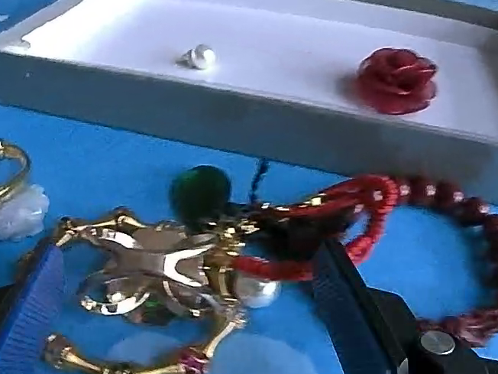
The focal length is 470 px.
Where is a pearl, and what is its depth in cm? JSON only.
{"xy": [265, 293], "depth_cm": 13.5}
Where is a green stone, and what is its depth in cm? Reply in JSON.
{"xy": [200, 190], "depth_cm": 17.9}
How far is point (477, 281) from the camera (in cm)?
13.8
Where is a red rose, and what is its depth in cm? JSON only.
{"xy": [399, 82], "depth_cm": 21.6}
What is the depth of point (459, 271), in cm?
14.3
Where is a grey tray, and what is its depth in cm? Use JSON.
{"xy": [261, 117], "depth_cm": 18.5}
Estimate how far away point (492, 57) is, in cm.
27.1
